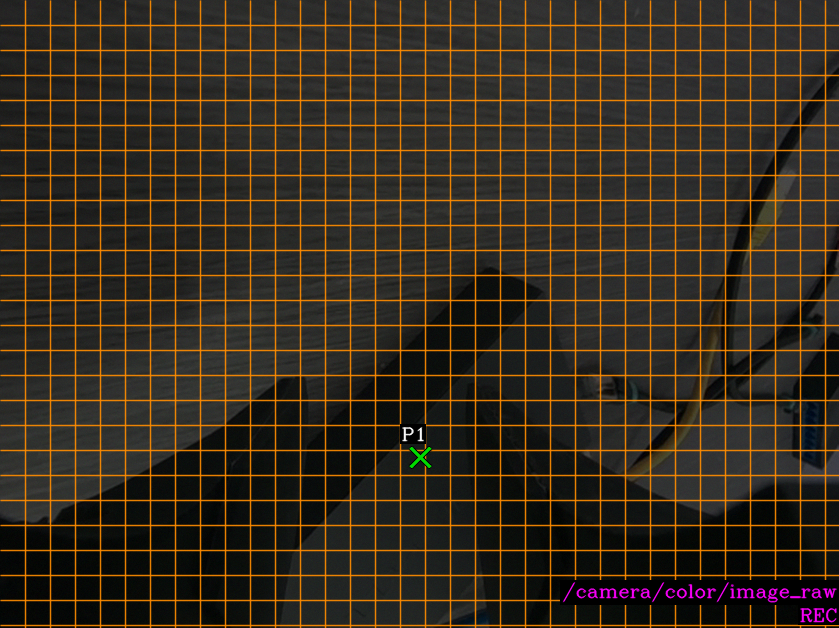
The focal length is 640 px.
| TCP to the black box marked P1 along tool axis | 1.2cm. |
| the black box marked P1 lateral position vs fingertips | 1.1cm to the right. |
